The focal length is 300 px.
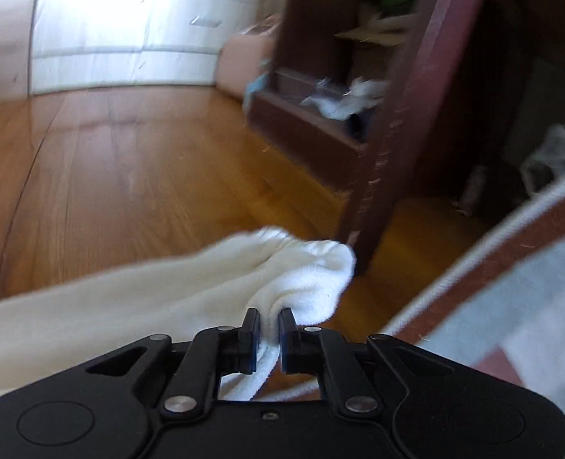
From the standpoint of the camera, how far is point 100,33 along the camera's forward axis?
720mm

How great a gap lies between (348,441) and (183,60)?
1159 millimetres

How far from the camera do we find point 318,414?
5.4cm

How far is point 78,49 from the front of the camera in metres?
0.705

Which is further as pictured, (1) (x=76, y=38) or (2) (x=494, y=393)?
(1) (x=76, y=38)

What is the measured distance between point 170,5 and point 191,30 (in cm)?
12.9

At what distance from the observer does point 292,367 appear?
89 millimetres

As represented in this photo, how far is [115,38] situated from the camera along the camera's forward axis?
762 mm

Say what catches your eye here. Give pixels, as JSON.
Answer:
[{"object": "wooden floor", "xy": [131, 166]}, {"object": "dark wooden cabinet", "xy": [398, 105]}, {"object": "bunched cuff", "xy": [315, 273]}, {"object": "garment", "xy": [90, 311]}]

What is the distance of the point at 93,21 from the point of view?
2.230 feet

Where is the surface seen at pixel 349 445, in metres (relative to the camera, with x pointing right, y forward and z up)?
(0.013, 0.045, -0.039)

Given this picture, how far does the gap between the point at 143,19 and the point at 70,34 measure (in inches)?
9.78

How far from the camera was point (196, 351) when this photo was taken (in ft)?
0.254

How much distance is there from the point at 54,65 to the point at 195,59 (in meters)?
0.502

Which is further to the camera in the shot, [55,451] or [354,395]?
[354,395]

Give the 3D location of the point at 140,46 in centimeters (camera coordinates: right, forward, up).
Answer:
(-46.4, 82.7, 62.6)

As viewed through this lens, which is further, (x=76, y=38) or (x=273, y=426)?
(x=76, y=38)

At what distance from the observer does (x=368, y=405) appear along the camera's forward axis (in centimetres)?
5.4
